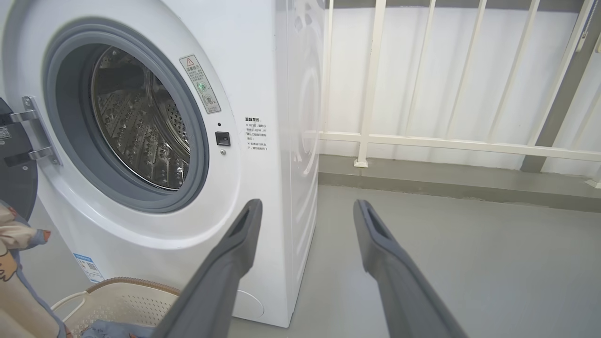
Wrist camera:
larger camera distance the surface at (380, 27) or the white railing near (422, 141):
the white railing near (422, 141)
range to the surface at (170, 135):
475 mm
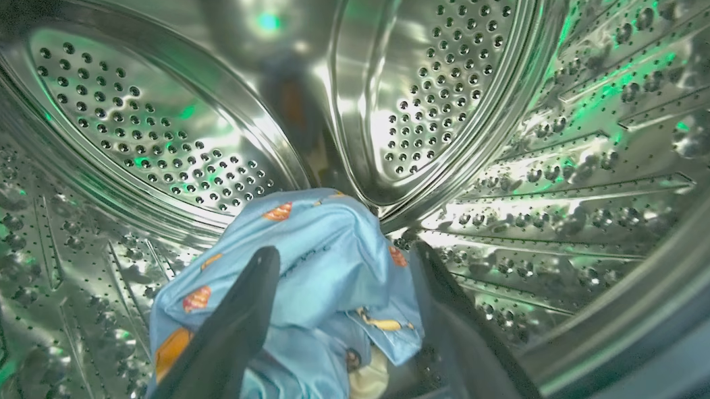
larger camera distance the surface at (94, 195) or the light blue garment near (328, 283):
the surface at (94, 195)
range to the surface at (294, 227):
168 mm
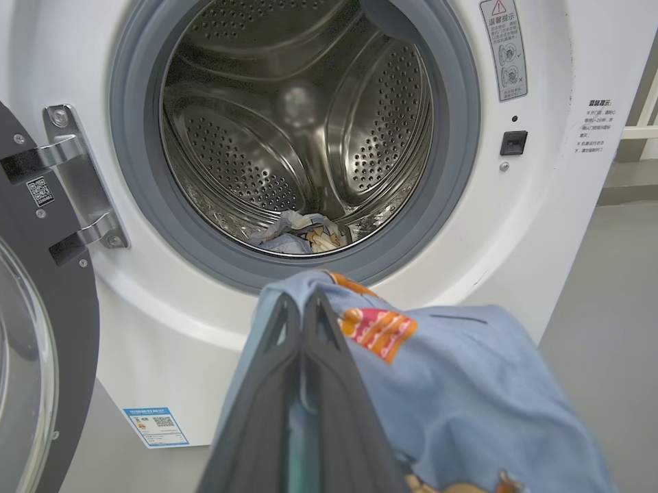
larger camera distance the steel drum near (258, 137) or the surface at (60, 41):
the steel drum near (258, 137)
range to the surface at (195, 394):
426 mm
